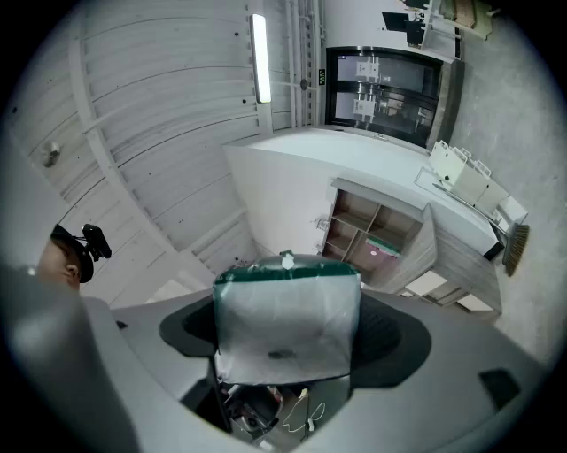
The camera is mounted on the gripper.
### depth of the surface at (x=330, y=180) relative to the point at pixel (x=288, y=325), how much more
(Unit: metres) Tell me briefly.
Roughly 0.87 m.

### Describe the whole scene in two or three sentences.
A fisheye view shows an indoor room turned on its side, with a white panelled ceiling, a lit tube light and a grey floor. A wooden shelving unit stands by a white wall, with a broom and some pale containers nearby. A whitish, translucent item with a dark green edge is at the gripper in the foreground, and part of a person wearing a dark cap shows at the left.

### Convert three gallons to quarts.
12 quarts

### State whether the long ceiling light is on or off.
On

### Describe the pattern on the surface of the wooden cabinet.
Wood grain

